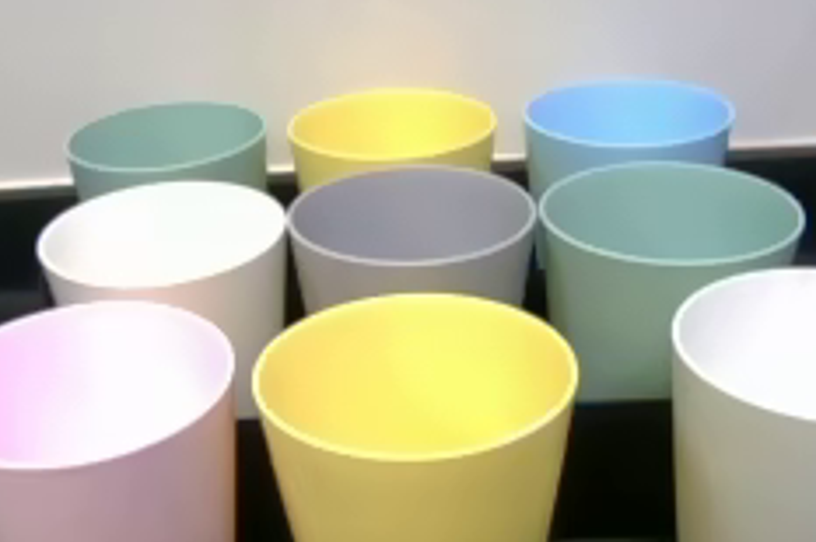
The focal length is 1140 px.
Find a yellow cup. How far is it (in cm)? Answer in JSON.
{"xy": [415, 386], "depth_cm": 30.5}
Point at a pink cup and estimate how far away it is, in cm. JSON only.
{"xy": [78, 400], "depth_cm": 31.3}
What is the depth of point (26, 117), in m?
0.503
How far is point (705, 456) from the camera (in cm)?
27.8
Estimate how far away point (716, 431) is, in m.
0.270
